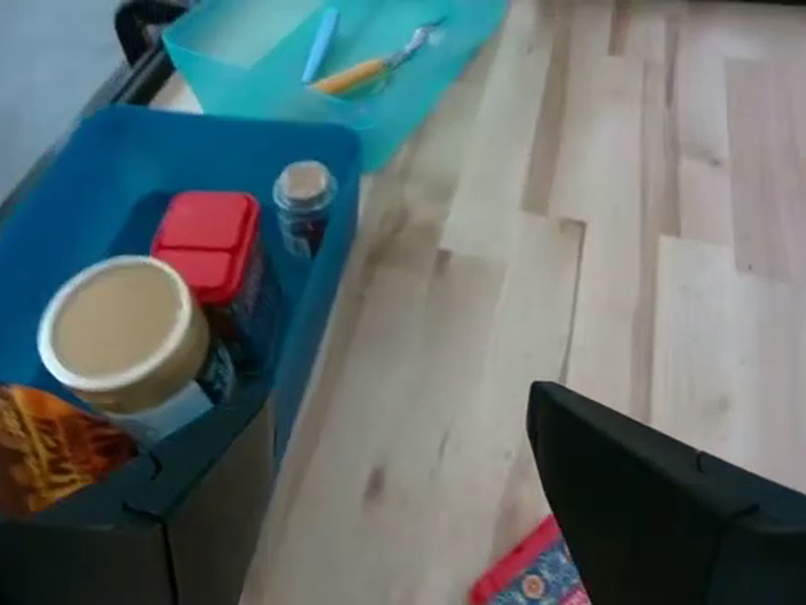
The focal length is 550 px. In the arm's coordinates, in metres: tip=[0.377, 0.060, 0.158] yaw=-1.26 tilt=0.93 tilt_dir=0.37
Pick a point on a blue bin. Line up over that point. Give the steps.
Blue bin: at (143, 153)
Where the gripper would land: (411, 553)
Gap right in the image ≈ -0.170 m
Gap up in the image ≈ 0.252 m
Image right, in the arm's axes = (cos(yaw), sin(yaw)) = (cos(-1.26), sin(-1.26)) = (0.306, -0.952)
Image up, in the arm's axes = (-sin(yaw), cos(yaw)) = (0.952, 0.306)
Move = gap right * image right + gap up * image up = -0.170 * (0.306, -0.952) + 0.252 * (0.952, 0.306) = (0.188, 0.239) m
New position = tip + move = (0.377, 0.060) + (0.188, 0.239) = (0.565, 0.299) m
Distance to move = sqrt(0.188^2 + 0.239^2) = 0.304 m
Lined up before moving (within 0.02 m)? 0.304 >= 0.02, so no
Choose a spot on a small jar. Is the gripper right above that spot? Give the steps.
Small jar: at (304, 190)
Where the gripper would land: (411, 553)
Gap right in the image ≈ -0.049 m
Gap up in the image ≈ 0.180 m
Image right, in the arm's axes = (cos(yaw), sin(yaw)) = (cos(-1.26), sin(-1.26)) = (0.306, -0.952)
Image up, in the arm's axes = (-sin(yaw), cos(yaw)) = (0.952, 0.306)
Move = gap right * image right + gap up * image up = -0.049 * (0.306, -0.952) + 0.180 * (0.952, 0.306) = (0.156, 0.102) m
New position = tip + move = (0.377, 0.060) + (0.156, 0.102) = (0.533, 0.162) m
Distance to move = sqrt(0.156^2 + 0.102^2) = 0.186 m
Lined up (within 0.02 m)? 0.186 >= 0.02, so no
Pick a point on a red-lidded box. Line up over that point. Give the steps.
Red-lidded box: at (207, 241)
Where the gripper would land: (411, 553)
Gap right in the image ≈ -0.090 m
Gap up in the image ≈ 0.126 m
Image right, in the arm's axes = (cos(yaw), sin(yaw)) = (cos(-1.26), sin(-1.26)) = (0.306, -0.952)
Image up, in the arm's axes = (-sin(yaw), cos(yaw)) = (0.952, 0.306)
Move = gap right * image right + gap up * image up = -0.090 * (0.306, -0.952) + 0.126 * (0.952, 0.306) = (0.092, 0.124) m
New position = tip + move = (0.377, 0.060) + (0.092, 0.124) = (0.469, 0.184) m
Distance to move = sqrt(0.092^2 + 0.124^2) = 0.154 m
Lined up before moving (within 0.02 m)? 0.154 >= 0.02, so no
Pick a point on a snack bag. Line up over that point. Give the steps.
Snack bag: at (42, 447)
Where the gripper would land: (411, 553)
Gap right in the image ≈ -0.143 m
Gap up in the image ≈ 0.027 m
Image right, in the arm's axes = (cos(yaw), sin(yaw)) = (cos(-1.26), sin(-1.26)) = (0.306, -0.952)
Image up, in the arm's axes = (-sin(yaw), cos(yaw)) = (0.952, 0.306)
Move = gap right * image right + gap up * image up = -0.143 * (0.306, -0.952) + 0.027 * (0.952, 0.306) = (-0.018, 0.144) m
New position = tip + move = (0.377, 0.060) + (-0.018, 0.144) = (0.359, 0.204) m
Distance to move = sqrt((-0.018)^2 + 0.144^2) = 0.145 m
Lined up before moving (within 0.02 m)? 0.145 >= 0.02, so no
